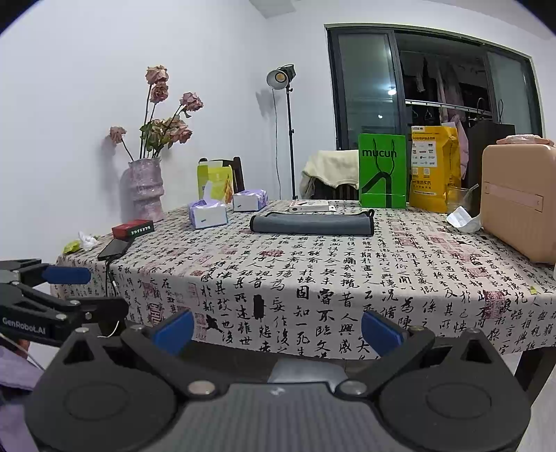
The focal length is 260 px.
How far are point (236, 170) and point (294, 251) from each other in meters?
1.308

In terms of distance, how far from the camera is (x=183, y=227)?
76.0cm

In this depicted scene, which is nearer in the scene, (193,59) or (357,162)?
(193,59)

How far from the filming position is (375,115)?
2.103 m

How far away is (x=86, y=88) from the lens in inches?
22.41

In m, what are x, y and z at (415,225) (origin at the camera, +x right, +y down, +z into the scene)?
(0.358, -0.065, 0.617)

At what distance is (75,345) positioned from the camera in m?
0.062

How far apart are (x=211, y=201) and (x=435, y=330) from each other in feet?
2.132

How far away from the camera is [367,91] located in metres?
2.017

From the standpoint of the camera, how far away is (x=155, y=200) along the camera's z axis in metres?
0.865

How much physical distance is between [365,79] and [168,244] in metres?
2.387

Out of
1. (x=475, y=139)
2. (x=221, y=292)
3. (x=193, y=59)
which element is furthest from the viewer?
(x=193, y=59)

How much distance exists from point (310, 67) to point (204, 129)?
1371 mm

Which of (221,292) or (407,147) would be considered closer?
(221,292)

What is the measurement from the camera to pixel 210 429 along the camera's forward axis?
0.041 metres

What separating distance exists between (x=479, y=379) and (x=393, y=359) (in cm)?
2.7

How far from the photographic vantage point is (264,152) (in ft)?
6.720

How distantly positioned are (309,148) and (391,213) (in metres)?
1.554

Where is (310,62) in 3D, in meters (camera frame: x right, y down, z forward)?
(0.280, -1.731, 1.916)

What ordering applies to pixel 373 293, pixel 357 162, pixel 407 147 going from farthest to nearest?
pixel 357 162
pixel 407 147
pixel 373 293

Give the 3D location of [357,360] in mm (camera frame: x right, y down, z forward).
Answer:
(116, 166, 352)

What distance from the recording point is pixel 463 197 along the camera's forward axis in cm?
57.9

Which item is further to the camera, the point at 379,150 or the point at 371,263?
the point at 379,150
